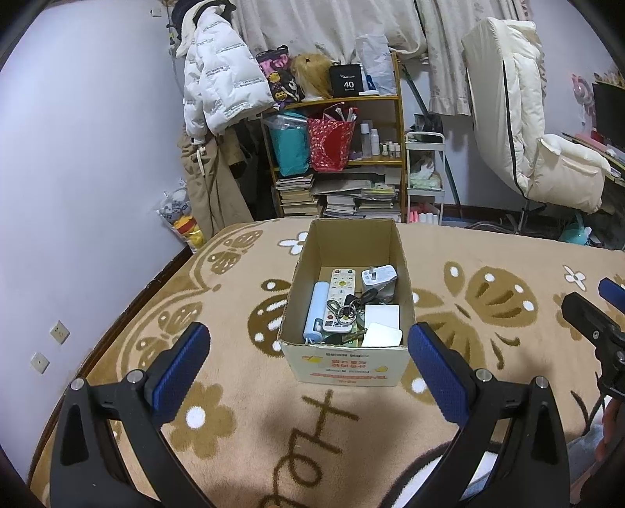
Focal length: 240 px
**Question:** Find the depth of the point at (288, 442). Answer in m.
**Answer:** around 0.224 meters

**Question:** how far apart the point at (140, 260) and the point at (238, 284)
Answer in m.
**Answer:** around 0.940 meters

**Question:** how far away is the point at (315, 83) from the camera in this shot
Answer in m.
**Answer:** around 0.939 meters

**Question:** How far from the camera would you say the point at (238, 284) is in m?
**Answer:** around 0.470 meters

**Question:** The point at (315, 83) and the point at (211, 103): distance in m?
**Answer:** around 0.513 meters

**Question:** Can you tell me which is farther away, the point at (140, 260) or the point at (406, 430)?
**Answer:** the point at (140, 260)

**Question:** Which of the point at (313, 112) and the point at (211, 103) is the camera farther from?
**Answer:** the point at (313, 112)

**Question:** What's the 3D distance the point at (288, 442) to the point at (313, 112) in m?
**Answer:** around 1.165 meters

